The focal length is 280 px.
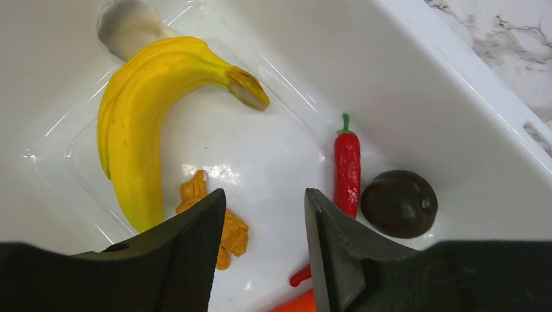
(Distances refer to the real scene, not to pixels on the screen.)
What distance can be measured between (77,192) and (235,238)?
160mm

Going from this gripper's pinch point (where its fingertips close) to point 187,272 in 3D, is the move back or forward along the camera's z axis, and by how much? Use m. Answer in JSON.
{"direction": "back", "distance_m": 0.065}

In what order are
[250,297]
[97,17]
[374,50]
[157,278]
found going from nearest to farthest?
1. [157,278]
2. [374,50]
3. [97,17]
4. [250,297]

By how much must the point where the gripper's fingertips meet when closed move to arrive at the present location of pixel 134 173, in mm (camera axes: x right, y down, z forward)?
(-103, -8, 65)

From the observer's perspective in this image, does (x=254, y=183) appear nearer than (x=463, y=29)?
Yes

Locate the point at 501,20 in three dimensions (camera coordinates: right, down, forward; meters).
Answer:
(0.261, -0.163, 0.327)

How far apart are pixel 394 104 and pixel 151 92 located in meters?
0.188

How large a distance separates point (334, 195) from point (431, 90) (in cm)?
13.8

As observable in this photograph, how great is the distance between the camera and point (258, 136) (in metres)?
0.289

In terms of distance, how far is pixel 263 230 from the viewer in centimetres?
28.3

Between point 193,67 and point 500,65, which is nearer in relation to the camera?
point 193,67

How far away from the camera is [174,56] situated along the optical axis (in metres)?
0.231

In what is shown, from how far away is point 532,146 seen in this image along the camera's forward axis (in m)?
0.159

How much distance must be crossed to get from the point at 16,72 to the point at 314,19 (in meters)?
0.230

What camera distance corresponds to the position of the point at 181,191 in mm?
265

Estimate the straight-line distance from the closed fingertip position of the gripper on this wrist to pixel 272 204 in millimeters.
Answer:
139

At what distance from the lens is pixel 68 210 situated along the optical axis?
26.1cm

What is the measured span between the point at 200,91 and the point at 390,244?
25.6cm

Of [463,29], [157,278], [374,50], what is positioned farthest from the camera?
[463,29]

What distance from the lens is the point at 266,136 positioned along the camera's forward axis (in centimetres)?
29.0

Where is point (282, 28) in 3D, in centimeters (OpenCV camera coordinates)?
(0.3, -11.7, 25.1)

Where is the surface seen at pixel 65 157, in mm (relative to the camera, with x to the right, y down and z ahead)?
(-208, -2, 272)

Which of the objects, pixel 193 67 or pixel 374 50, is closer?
pixel 374 50

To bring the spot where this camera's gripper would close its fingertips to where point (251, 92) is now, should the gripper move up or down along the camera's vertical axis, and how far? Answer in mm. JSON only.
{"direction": "up", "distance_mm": 77}

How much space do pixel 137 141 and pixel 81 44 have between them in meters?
0.108

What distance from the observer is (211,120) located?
0.939ft

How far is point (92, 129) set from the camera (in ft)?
0.903
